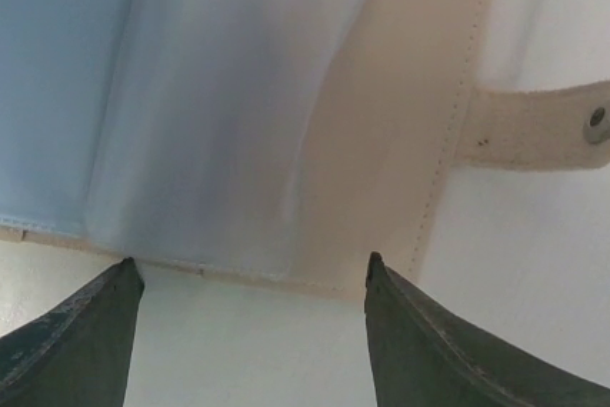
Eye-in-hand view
Figure out the distance from the fingertips to the tan card holder at <446, 49>. Use cm. approx. 7.9cm
